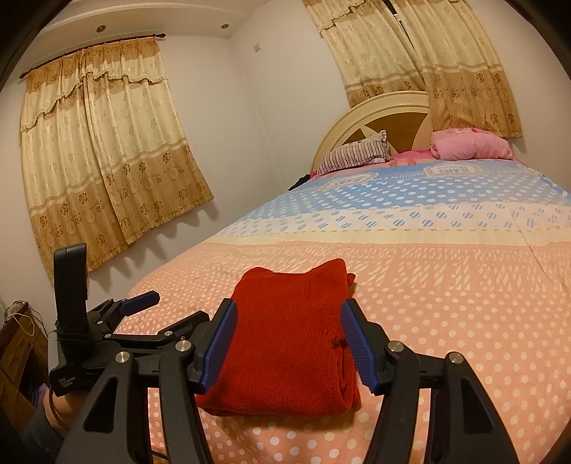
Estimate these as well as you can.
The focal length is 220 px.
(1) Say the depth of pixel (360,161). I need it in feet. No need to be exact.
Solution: 5 feet
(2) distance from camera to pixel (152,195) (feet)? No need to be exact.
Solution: 5 feet
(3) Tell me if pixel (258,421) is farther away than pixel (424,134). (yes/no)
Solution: no
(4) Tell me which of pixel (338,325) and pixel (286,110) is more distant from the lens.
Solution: pixel (286,110)
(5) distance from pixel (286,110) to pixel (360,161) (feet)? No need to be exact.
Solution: 4 feet
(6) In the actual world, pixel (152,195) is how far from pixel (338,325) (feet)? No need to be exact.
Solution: 5 feet
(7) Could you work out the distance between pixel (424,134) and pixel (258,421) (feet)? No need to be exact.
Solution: 6 feet
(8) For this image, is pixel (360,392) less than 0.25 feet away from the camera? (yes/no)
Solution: no
